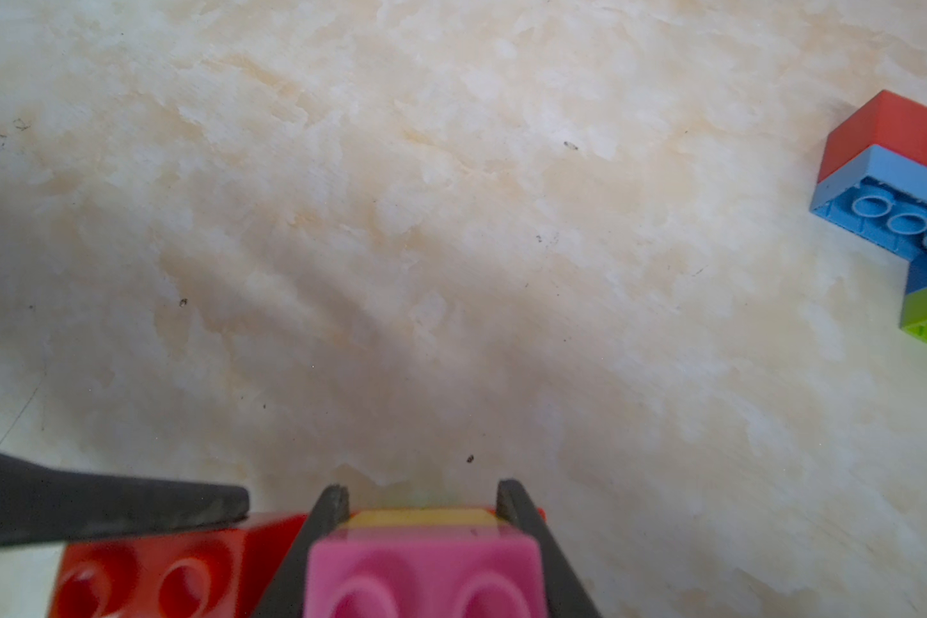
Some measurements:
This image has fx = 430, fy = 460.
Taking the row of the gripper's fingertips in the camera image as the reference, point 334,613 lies below it.
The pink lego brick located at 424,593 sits 0.04 metres from the gripper's fingertips.
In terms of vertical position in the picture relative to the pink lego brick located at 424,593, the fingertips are further up.
